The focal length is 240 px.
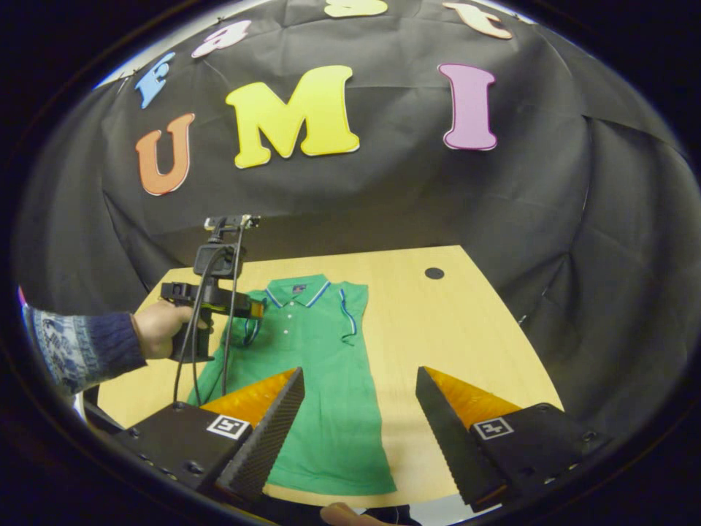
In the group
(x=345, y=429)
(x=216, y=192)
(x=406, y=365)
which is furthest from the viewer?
(x=216, y=192)

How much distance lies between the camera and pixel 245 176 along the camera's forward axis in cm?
56.7

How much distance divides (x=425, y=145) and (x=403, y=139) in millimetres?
58

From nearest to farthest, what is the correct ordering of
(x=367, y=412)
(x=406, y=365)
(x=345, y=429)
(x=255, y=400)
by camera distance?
(x=255, y=400) → (x=345, y=429) → (x=367, y=412) → (x=406, y=365)

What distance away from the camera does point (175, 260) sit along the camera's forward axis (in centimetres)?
74.3

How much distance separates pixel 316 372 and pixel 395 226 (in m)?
0.494

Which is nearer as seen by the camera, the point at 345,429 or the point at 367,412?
the point at 345,429

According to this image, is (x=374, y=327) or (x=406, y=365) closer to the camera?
(x=406, y=365)

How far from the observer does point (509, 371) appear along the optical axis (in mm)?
315

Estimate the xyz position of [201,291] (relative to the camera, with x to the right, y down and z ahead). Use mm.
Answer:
(-193, 39, 255)

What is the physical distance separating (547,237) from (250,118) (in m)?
0.982

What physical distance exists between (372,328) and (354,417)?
8.78 inches

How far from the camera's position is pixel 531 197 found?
0.510 m

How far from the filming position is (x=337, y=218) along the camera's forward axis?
645 mm

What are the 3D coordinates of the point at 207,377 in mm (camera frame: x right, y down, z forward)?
(-297, 260, 354)

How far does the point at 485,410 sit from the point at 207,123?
0.836 m

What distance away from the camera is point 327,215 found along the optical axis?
25.04 inches

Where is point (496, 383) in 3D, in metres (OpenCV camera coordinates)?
(0.260, 0.245, 0.301)

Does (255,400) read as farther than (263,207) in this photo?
No

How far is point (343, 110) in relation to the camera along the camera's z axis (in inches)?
18.08

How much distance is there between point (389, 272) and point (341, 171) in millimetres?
338

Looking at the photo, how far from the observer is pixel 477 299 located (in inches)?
19.95

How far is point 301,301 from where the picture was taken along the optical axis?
565mm
